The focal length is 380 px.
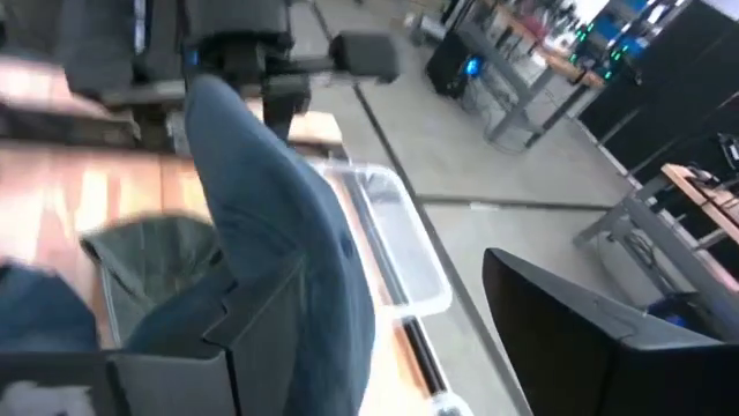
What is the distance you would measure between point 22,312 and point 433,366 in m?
0.52

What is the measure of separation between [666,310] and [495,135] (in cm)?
187.3

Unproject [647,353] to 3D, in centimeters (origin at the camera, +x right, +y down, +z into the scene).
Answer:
(4.2, 2.2, 5.7)

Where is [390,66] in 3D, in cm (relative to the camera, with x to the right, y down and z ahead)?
(1.4, -8.7, 23.5)

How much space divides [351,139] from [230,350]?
2.46 metres

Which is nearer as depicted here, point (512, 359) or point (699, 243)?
point (512, 359)

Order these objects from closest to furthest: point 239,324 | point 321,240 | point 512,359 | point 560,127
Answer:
point 239,324 < point 512,359 < point 321,240 < point 560,127

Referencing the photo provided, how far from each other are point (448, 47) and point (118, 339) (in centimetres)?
368.5

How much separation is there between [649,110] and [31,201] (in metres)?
5.46

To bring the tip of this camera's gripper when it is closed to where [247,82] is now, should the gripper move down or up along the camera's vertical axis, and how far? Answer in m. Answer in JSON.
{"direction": "up", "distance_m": 0.093}

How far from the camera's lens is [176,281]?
1.603 ft

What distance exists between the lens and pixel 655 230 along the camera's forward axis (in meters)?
2.46

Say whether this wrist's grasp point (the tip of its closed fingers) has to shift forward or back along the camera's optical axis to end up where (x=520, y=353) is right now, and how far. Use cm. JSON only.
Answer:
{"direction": "back", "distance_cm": 2.0}

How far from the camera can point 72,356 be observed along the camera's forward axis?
34mm

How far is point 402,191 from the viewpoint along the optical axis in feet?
2.04

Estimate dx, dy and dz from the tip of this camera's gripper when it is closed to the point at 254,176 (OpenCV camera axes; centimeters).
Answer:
(-4.9, -2.9, 1.9)

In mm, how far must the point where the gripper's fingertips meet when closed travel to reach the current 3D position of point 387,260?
546

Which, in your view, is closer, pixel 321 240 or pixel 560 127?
pixel 321 240

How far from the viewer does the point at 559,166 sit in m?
3.83

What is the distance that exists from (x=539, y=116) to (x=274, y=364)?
408.0cm

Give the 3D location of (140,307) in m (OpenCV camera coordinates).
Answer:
(-0.270, 0.121, 0.442)

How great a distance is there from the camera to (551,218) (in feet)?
9.92

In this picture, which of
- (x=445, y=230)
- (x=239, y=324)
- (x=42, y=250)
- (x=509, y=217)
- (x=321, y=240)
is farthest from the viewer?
(x=509, y=217)

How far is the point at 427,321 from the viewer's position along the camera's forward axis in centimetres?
177.6

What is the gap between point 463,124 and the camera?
341.1 cm

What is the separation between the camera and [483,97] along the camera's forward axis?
3.75 m

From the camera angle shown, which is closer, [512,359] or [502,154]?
[512,359]
